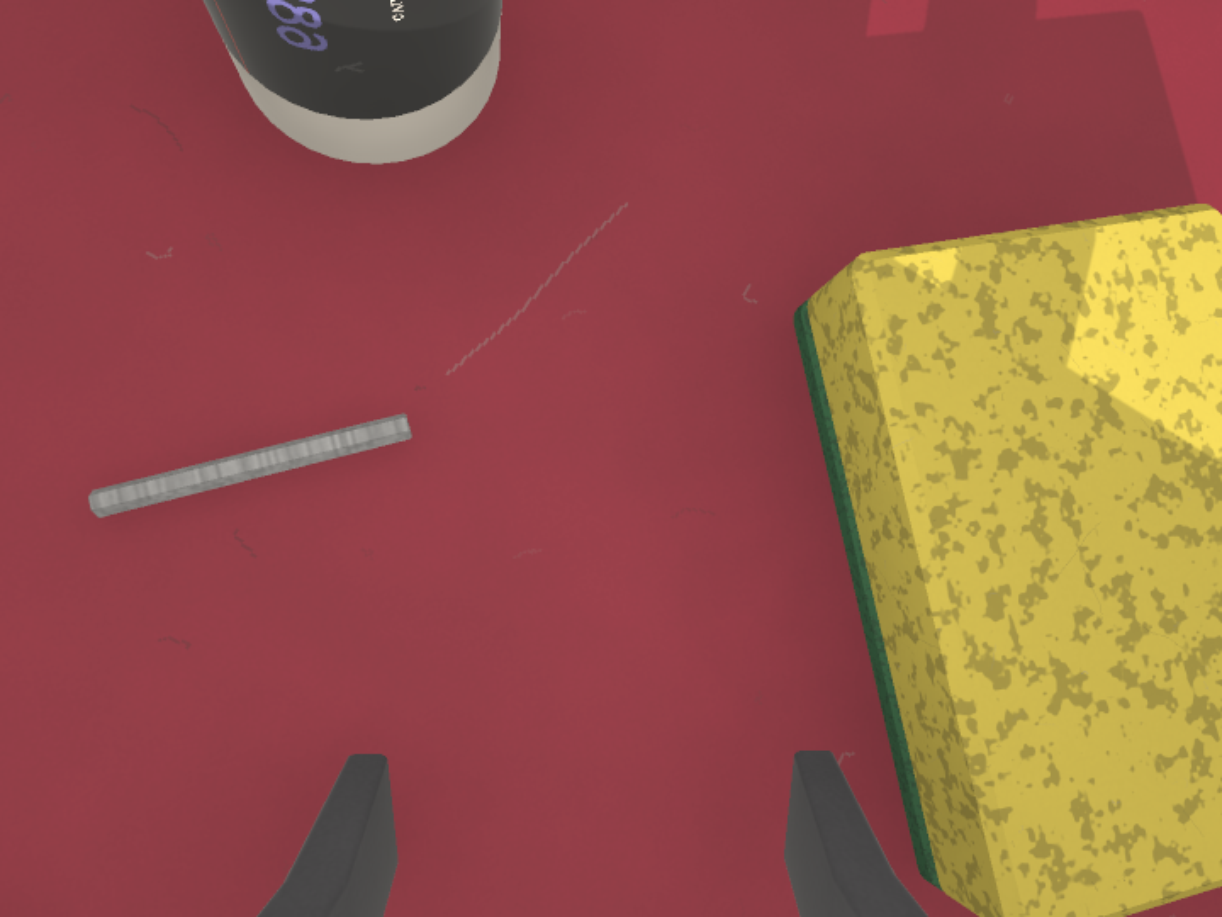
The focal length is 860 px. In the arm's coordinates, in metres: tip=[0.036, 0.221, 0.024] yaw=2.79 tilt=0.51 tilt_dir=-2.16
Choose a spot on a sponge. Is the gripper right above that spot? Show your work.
Sponge: pixel (1039, 549)
Spot straight below the gripper: (583, 791)
Gap right in the image ≈ 0.066 m
Gap up in the image ≈ 0.038 m
Image right, in the arm's axes = (cos(yaw), sin(yaw)) = (cos(2.79), sin(2.79)) = (-0.939, 0.344)
Image up, in the arm's axes = (-sin(yaw), cos(yaw)) = (-0.344, -0.939)
Move = gap right × image right + gap up × image up = 0.066 × (-0.939, 0.344) + 0.038 × (-0.344, -0.939) = (-0.075, -0.013) m
Target = tip + move = (0.036, 0.221) + (-0.075, -0.013) = (-0.039, 0.208) m
Length of the move = √((-0.075)² + (-0.013)²) = 0.076 m
Lined up (within 0.02 m)? 0.076 ≥ 0.02, so no
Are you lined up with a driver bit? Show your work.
Driver bit: pixel (248, 466)
Spot straight below the gripper: (583, 791)
Gap right in the image ≈ -0.055 m
Gap up in the image ≈ 0.053 m
Image right, in the arm's axes = (cos(yaw), sin(yaw)) = (cos(2.79), sin(2.79)) = (-0.939, 0.344)
Image up, in the arm's axes = (-sin(yaw), cos(yaw)) = (-0.344, -0.939)
Move = gap right × image right + gap up × image up = -0.055 × (-0.939, 0.344) + 0.053 × (-0.344, -0.939) = (0.033, -0.069) m
Target = tip + move = (0.036, 0.221) + (0.033, -0.069) = (0.069, 0.152) m
Length of the move = √(0.033² + (-0.069)²) = 0.076 m
Lined up (within 0.02 m)? 0.076 ≥ 0.02, so no
